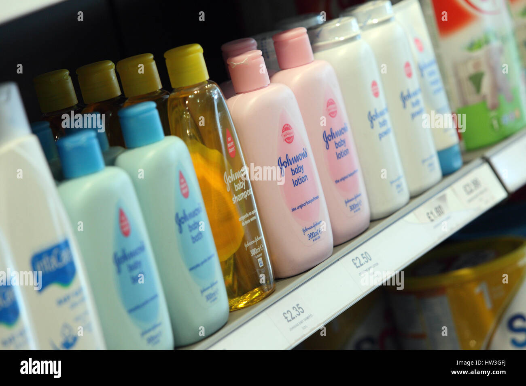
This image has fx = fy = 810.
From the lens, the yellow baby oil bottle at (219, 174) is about 591 mm away.
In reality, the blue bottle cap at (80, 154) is 29 mm wide.
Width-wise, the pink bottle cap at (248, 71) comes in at 29 mm.
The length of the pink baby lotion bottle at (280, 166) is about 171 mm.
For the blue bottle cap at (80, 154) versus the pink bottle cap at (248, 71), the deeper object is the pink bottle cap.
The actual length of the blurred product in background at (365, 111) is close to 166 mm.
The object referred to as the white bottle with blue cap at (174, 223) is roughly 164 mm long.
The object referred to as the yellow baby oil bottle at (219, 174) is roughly 194 mm long.
